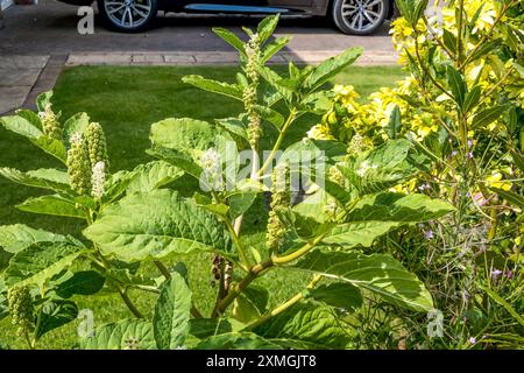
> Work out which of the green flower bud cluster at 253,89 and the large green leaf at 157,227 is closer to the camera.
The large green leaf.
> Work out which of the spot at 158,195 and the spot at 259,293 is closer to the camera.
The spot at 158,195.
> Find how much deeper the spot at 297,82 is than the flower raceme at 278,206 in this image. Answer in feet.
0.8 ft.
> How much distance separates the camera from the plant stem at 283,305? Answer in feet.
5.5 ft.
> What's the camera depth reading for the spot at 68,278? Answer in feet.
5.5 ft.
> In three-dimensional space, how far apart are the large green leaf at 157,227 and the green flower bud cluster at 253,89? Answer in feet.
1.2 ft.
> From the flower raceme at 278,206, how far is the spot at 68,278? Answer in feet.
1.3 ft.
